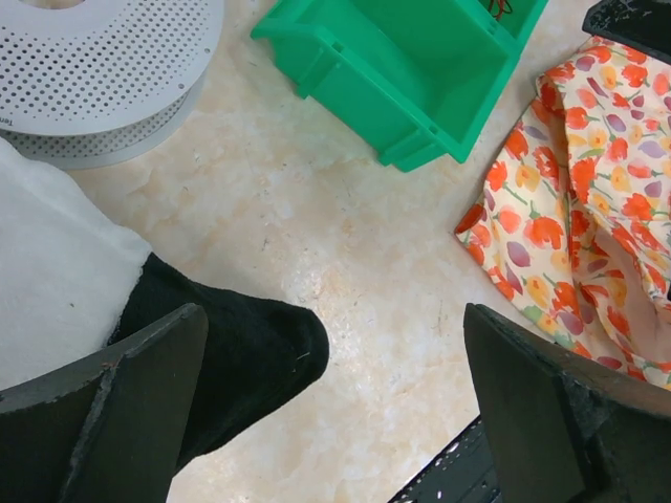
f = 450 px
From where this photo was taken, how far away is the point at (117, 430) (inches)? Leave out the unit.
3.4
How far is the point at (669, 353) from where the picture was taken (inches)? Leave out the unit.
15.0
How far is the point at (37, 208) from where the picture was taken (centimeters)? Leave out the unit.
19.4
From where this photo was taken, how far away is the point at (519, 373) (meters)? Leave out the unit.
0.102
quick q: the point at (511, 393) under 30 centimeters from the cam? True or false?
True.
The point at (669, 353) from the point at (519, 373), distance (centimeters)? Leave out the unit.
37.6
